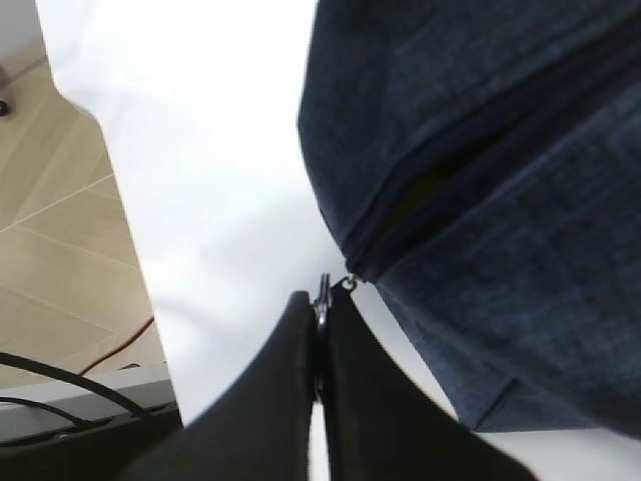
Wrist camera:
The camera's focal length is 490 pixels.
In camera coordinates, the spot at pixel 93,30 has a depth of 409 mm.
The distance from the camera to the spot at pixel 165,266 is 292 mm.
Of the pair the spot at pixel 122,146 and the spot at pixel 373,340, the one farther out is the spot at pixel 122,146.
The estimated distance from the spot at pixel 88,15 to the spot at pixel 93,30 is 23 mm.
